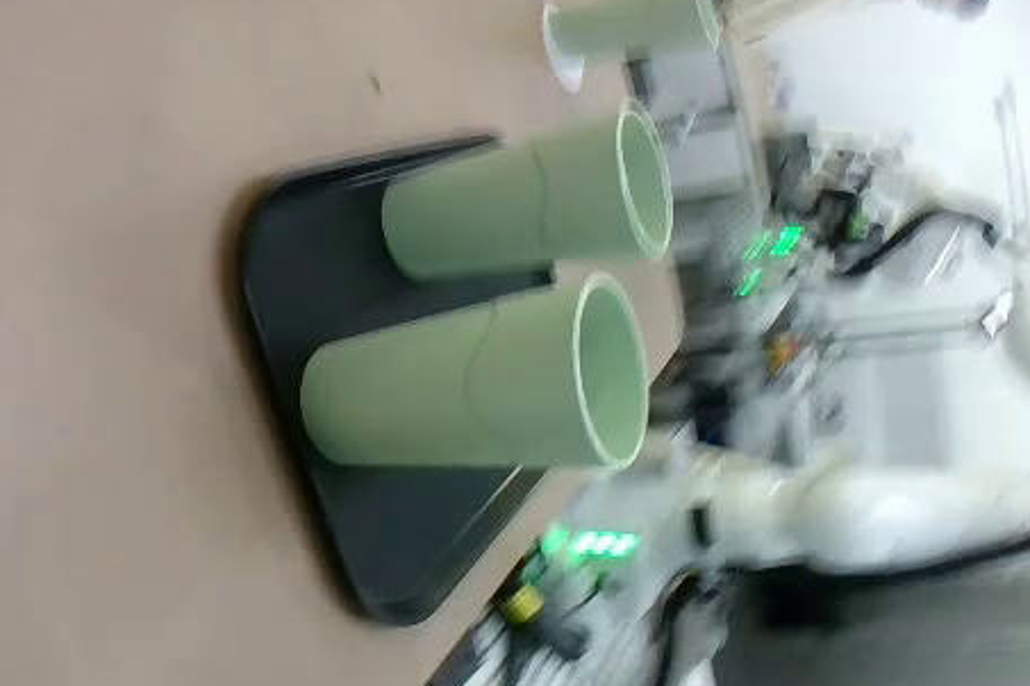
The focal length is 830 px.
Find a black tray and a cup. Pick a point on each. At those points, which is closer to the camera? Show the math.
Black tray: at (405, 530), depth ≈ 47.5 cm
Cup: at (528, 378), depth ≈ 32.4 cm
Compare the depths: 32.4 < 47.5
Closer: cup
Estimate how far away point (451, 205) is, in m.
0.427
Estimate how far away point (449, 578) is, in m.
0.492
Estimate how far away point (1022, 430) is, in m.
2.782
